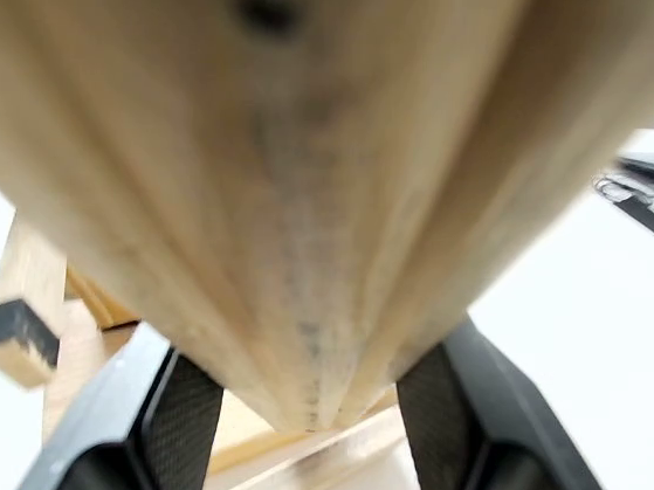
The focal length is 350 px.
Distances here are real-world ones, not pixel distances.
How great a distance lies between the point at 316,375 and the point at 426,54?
0.057 meters

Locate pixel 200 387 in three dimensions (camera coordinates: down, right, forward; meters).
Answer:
(0.029, -0.026, 0.071)

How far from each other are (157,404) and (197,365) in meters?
0.012

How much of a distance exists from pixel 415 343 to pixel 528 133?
4.1cm

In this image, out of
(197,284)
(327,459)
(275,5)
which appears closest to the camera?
(275,5)

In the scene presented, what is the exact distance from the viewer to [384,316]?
2.20 inches

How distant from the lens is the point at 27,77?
31mm

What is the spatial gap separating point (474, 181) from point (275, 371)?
0.163 feet

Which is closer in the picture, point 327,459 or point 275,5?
point 275,5

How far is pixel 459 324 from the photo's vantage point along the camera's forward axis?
0.218 ft

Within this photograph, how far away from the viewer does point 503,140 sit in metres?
0.036

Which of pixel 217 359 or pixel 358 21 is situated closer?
pixel 358 21

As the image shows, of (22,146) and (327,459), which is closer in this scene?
(22,146)

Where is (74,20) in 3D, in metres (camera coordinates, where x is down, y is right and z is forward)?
(-0.018, -0.020, 0.028)

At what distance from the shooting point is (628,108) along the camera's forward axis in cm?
3.5

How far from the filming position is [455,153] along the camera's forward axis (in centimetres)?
3.7

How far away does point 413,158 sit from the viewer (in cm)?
3.6

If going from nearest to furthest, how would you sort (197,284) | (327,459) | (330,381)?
(197,284) → (330,381) → (327,459)

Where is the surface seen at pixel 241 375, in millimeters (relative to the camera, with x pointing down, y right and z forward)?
(27, -17, 71)

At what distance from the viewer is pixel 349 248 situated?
4.4 centimetres

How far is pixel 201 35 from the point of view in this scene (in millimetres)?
29
